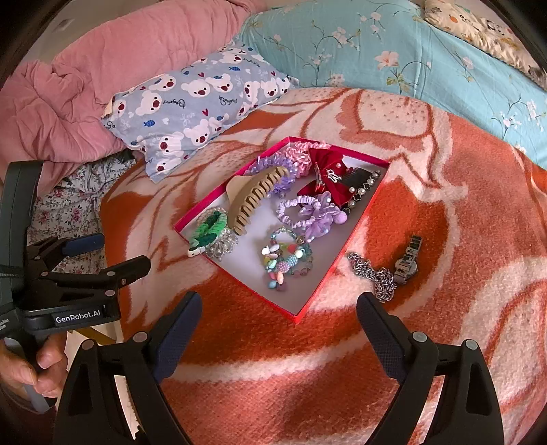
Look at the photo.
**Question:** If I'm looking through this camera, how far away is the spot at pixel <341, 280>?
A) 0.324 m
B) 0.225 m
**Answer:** B) 0.225 m

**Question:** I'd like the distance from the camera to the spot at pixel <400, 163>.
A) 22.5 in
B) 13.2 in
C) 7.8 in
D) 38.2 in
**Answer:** B) 13.2 in

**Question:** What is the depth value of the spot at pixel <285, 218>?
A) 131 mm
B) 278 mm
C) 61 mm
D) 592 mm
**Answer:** B) 278 mm

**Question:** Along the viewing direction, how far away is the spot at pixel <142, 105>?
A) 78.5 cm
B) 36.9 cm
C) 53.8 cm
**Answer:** B) 36.9 cm

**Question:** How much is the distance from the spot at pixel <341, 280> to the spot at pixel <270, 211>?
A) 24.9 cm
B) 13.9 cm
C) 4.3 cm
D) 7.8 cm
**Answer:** B) 13.9 cm

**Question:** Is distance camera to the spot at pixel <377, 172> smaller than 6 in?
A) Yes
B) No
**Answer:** B) No

